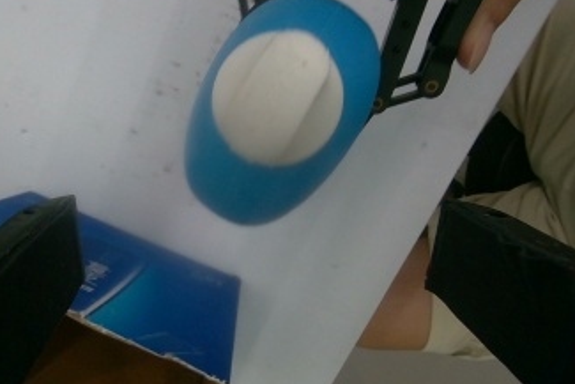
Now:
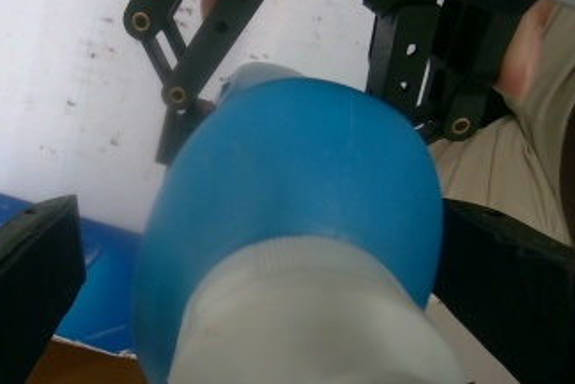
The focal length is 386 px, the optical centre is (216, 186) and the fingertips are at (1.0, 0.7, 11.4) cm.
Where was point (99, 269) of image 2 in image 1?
[141, 282]
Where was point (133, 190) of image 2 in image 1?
[179, 215]
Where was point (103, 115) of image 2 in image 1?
[160, 145]
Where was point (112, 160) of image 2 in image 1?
[163, 184]
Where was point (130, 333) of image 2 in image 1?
[172, 339]
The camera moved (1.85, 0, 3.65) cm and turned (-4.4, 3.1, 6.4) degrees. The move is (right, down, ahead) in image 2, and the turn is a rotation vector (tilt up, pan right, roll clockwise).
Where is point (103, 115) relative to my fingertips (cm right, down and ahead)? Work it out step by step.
Same point in image 1: (160, 145)
Lens distortion: small
Without the rotation = (160, 145) rotated by (4.4, -3.1, -6.4) degrees = (132, 122)
Disparity in x = 132 - 103 = 29 px
Pixels from centre = 132 - 216 = -84 px
Depth = (focal length * move right - pixels from centre * move ahead) / disparity = (386 * 1.85 - (-84) * 3.65) / 29 = (714.1 - (-306.6)) / 29 = 1020.7 / 29 = 35.2 cm
Right of the camera = (x - centre x) * depth / focal length = (103 - 216) * 35.2 / 386 = -10.3 cm
Down from the camera = (y - centre y) * depth / focal length = (115 - 186) * 35.2 / 386 = -6.5 cm
From the fingertips = (right, down, depth) - fingertips = (-10.3, -6.5, 35.2) - (1.0, 0.7, 11.4) = (-11.3, -7.2, 23.8) cm
Between the fingers? no
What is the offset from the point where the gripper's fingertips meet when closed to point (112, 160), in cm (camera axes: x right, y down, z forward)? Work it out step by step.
Same point in image 1: (163, 184)
Lens distortion: small
Without the rotation = (163, 184) rotated by (4.4, -3.1, -6.4) degrees = (140, 161)
Disparity in x = 140 - 112 = 28 px
Pixels from centre = 140 - 216 = -76 px
Depth = (focal length * move right - pixels from centre * move ahead) / disparity = (386 * 1.85 - (-76) * 3.65) / 28 = (714.1 - (-277.4)) / 28 = 991.5 / 28 = 35.4 cm
Right of the camera = (x - centre x) * depth / focal length = (112 - 216) * 35.4 / 386 = -9.5 cm
Down from the camera = (y - centre y) * depth / focal length = (160 - 186) * 35.4 / 386 = -2.4 cm
From the fingertips = (right, down, depth) - fingertips = (-9.5, -2.4, 35.4) - (1.0, 0.7, 11.4) = (-10.5, -3.1, 24.0) cm
Between the fingers? no
